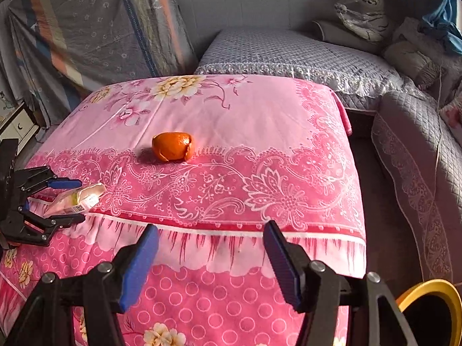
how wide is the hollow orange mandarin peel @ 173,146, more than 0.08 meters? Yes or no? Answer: no
